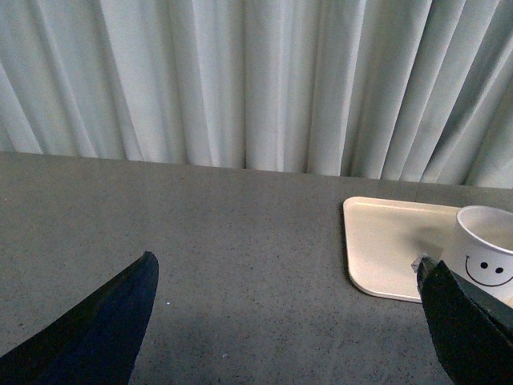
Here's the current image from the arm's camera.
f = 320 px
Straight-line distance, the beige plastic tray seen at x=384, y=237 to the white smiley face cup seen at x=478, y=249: 0.152 m.
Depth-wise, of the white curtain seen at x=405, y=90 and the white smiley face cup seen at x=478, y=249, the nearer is the white smiley face cup.
